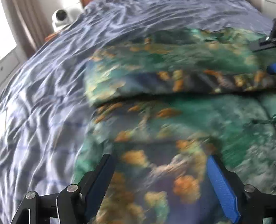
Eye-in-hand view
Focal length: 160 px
Is the jacket at (211, 130) out past 3.5in from the camera? Answer yes or no.
Yes
Say the depth of the folded sleeve at (186, 74).
8.8in
Estimate the distance from the camera to the surface at (233, 4).
33.9in
